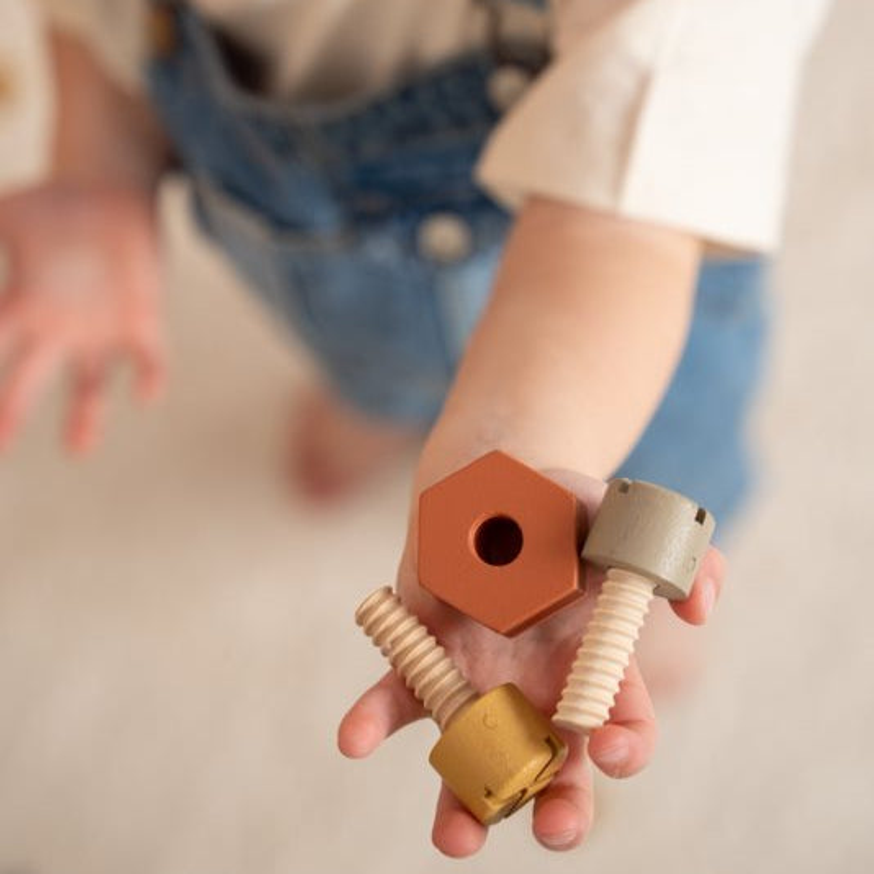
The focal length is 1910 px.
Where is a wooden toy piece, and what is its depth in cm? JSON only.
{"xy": [635, 572], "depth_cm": 45.8}
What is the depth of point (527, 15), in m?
0.705
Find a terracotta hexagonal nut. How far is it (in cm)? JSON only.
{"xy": [500, 544], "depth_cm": 48.5}
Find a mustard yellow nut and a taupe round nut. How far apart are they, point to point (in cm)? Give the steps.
Mustard yellow nut: pixel (498, 753), depth ≈ 45.1 cm
Taupe round nut: pixel (650, 536), depth ≈ 45.8 cm
Gap in the image plane ≈ 6.3 cm
Depth gap = 45.8 - 45.1 = 0.7 cm
Total distance = √(gap in the image plane² + depth gap²) = √(6.3² + 0.7²) = 6.3 cm
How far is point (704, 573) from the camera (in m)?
0.474
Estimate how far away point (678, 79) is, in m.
0.593
